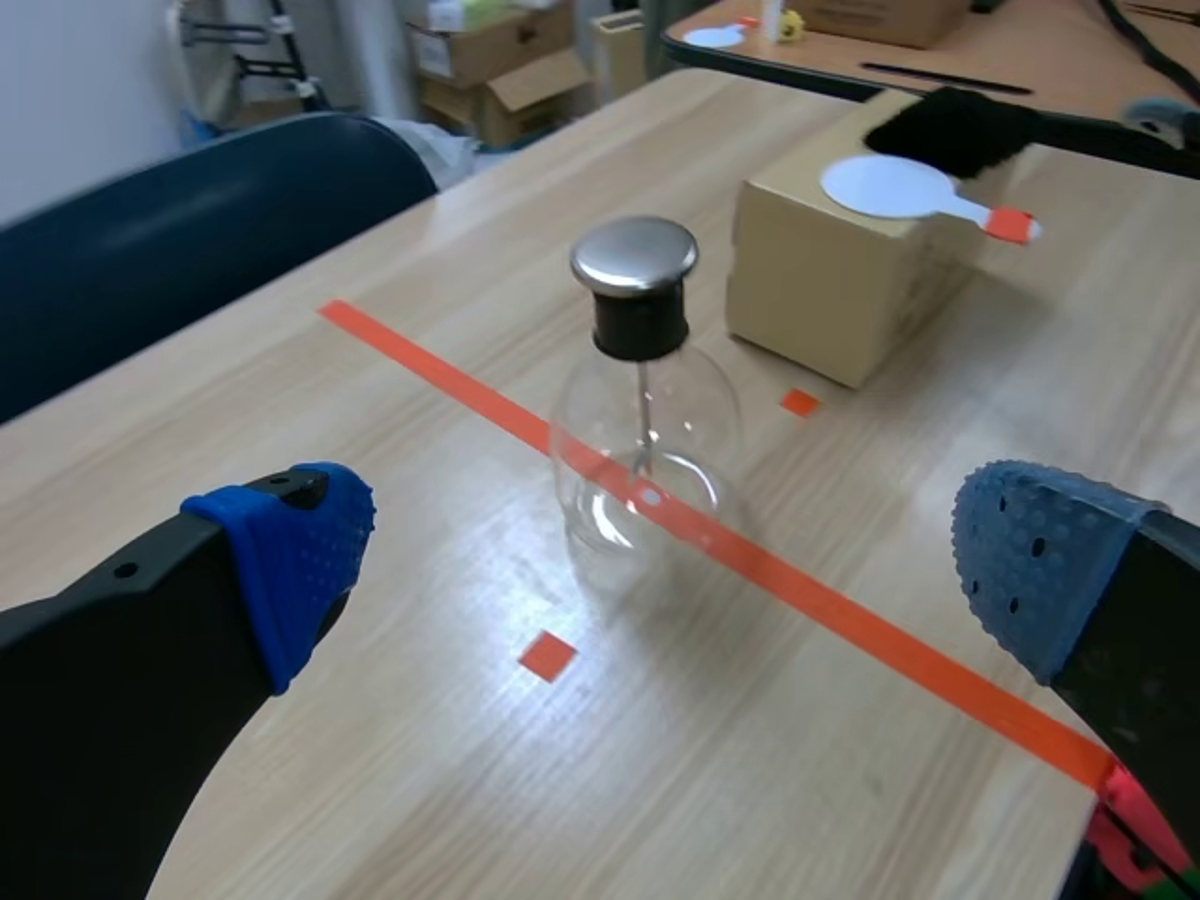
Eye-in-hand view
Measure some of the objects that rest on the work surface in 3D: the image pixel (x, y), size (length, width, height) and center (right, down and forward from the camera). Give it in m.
clear glass bottle: [649, 407], [0.081, 0.056, 0.154], [0.018, -0.014, 0.328] m

